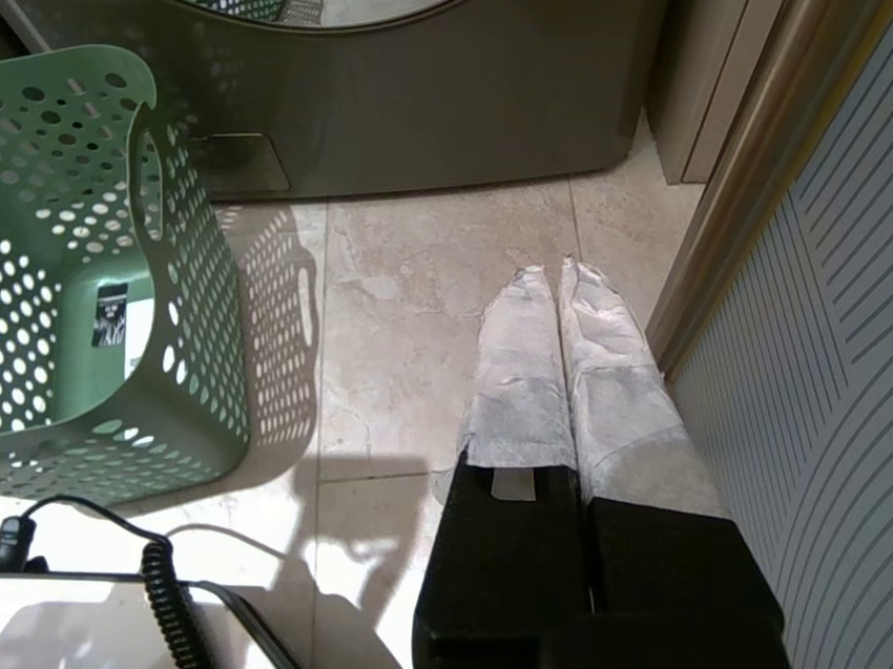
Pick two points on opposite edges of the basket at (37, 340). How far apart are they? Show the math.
Physical size: about 41.3 cm
Edges: (37, 55), (37, 497)
Size in pixels = 497 - 55 = 442 px
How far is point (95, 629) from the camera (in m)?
0.457
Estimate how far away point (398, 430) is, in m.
0.785
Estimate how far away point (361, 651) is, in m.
0.670
